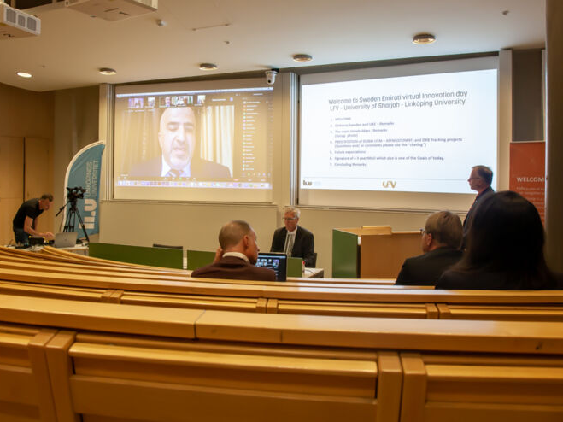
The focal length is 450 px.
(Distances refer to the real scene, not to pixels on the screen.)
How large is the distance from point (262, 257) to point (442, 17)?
3.35m

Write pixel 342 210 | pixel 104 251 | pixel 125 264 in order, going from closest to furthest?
pixel 125 264, pixel 104 251, pixel 342 210

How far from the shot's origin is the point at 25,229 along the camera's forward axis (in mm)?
6075

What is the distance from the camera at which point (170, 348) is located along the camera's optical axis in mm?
745

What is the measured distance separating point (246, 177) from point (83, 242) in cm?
266

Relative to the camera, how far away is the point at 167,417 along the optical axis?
2.36 feet

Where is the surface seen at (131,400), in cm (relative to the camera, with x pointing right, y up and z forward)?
(-25, -31, 73)

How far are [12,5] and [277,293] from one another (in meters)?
5.15

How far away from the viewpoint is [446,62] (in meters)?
5.98

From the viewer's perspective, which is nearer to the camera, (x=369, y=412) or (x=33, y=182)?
(x=369, y=412)

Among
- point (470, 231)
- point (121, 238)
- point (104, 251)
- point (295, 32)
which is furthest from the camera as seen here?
point (121, 238)

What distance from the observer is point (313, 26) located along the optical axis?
5.00m

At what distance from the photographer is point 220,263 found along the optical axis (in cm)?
218

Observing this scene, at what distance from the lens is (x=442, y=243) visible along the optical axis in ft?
7.91

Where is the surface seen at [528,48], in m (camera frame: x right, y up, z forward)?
(3.05, 2.01, 5.63)

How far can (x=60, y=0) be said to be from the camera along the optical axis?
443 centimetres

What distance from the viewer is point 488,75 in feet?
19.0

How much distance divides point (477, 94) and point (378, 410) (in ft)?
19.6

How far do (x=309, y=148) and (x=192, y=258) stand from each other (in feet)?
12.2

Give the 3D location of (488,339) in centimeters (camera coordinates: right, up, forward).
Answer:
(31, -19, 68)

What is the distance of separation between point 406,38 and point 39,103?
7.55 metres

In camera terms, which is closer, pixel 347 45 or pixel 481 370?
pixel 481 370

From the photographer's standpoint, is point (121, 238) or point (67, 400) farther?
point (121, 238)
